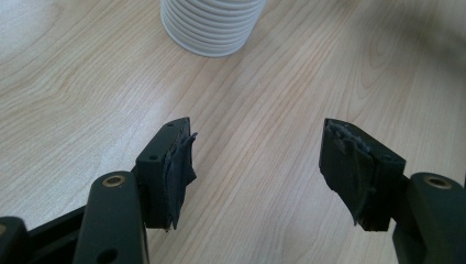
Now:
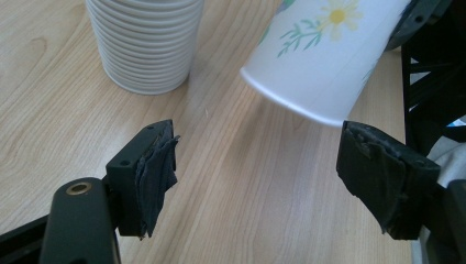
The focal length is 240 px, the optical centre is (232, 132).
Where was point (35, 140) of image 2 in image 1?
[87, 79]
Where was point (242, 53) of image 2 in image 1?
[305, 30]
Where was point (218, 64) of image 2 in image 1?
[278, 37]
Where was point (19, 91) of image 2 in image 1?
[78, 27]
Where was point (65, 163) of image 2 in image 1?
[112, 108]
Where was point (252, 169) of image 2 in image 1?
[296, 155]
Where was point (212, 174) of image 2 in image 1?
[255, 151]
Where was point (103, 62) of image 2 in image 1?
[164, 11]
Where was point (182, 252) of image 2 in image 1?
[213, 224]
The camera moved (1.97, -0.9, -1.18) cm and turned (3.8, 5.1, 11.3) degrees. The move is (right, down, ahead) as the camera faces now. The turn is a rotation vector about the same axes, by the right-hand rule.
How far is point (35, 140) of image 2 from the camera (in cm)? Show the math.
Same point in image 1: (87, 79)
Lens distortion: small
With the camera's turn undone = (87, 79) rotated by (-3.8, -5.1, -11.3) degrees = (51, 126)
Shift in x = 51 - 35 = 16 px
Pixels from centre = 51 - 232 = -181 px
Depth = (focal length * move right - pixels from centre * move ahead) / shift = (240 * 1.97 - (-181) * (-1.18)) / 16 = (472.8 - 213.58) / 16 = 259.22 / 16 = 16.2 cm
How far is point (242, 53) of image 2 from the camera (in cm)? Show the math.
Same point in image 1: (305, 30)
Lens distortion: small
With the camera's turn undone = (305, 30) rotated by (-3.8, -5.1, -11.3) degrees = (262, 40)
Shift in x = 262 - 242 = 20 px
Pixels from centre = 262 - 232 = 30 px
Depth = (focal length * move right - pixels from centre * move ahead) / shift = (240 * 1.97 - 30 * (-1.18)) / 20 = (472.8 - (-35.4)) / 20 = 508.2 / 20 = 25.4 cm
